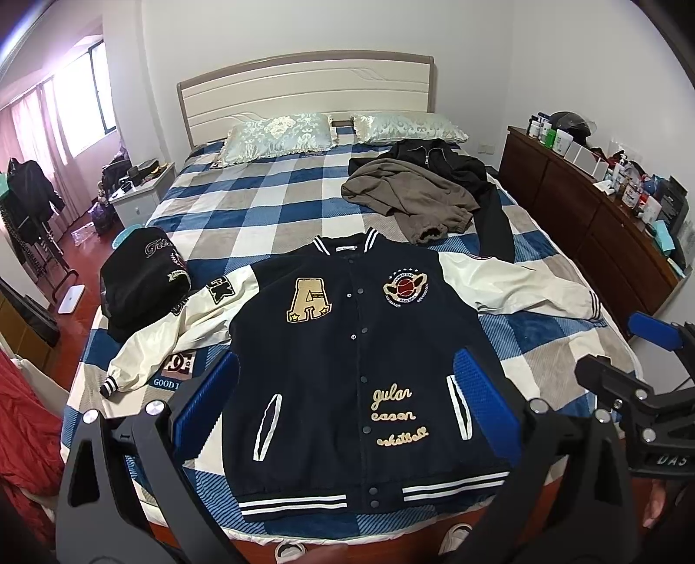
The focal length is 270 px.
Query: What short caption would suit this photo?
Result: Varsity jacket laid out on a bed
Query: Say which is nearer to the lens: the spot at (412, 198) or the jacket located at (365, 365). Use a full sentence.
Result: Measured from the camera, the closer of the spot at (412, 198) and the jacket located at (365, 365) is the jacket located at (365, 365).
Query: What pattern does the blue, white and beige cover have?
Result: Plaid
Query: Give me the direct distance from the bed located at (269, 204) to the spot at (186, 320). Use a full sentence.
Result: The segment joining the bed located at (269, 204) and the spot at (186, 320) has a length of 23.7 in.
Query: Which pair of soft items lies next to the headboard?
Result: Pillows
